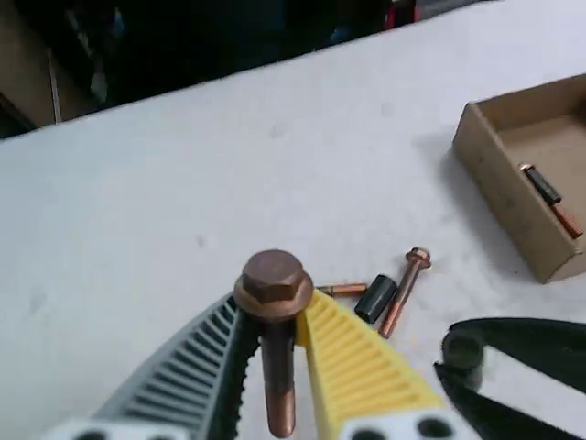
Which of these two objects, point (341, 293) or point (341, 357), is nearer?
point (341, 357)

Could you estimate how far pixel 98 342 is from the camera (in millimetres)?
317

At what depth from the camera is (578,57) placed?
40.4 cm

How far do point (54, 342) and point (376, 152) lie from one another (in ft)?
1.01

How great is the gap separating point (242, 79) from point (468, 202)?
0.880 ft

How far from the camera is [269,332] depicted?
0.380 ft

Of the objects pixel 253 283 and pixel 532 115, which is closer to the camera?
pixel 253 283

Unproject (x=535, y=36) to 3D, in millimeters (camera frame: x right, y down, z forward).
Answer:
(248, -192, 426)

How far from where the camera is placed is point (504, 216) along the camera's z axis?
1.051 feet

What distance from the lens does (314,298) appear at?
0.12 m

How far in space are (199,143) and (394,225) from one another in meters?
0.20

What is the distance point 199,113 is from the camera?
428mm

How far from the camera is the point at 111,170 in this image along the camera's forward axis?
0.40 m

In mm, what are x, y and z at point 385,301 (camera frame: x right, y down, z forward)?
(64, 55, 291)

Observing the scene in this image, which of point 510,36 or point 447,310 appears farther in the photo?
point 510,36

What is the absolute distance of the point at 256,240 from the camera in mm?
339

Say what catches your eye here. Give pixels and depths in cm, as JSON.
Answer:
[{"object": "copper bolt", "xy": [275, 367], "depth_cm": 12.9}]
